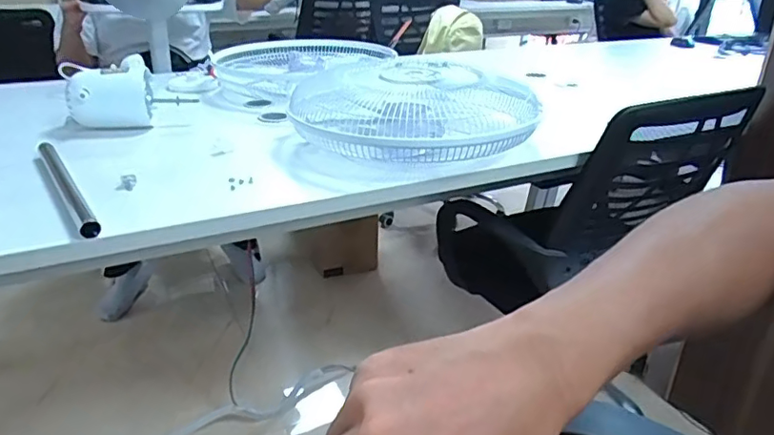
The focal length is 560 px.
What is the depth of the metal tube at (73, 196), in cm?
81.3
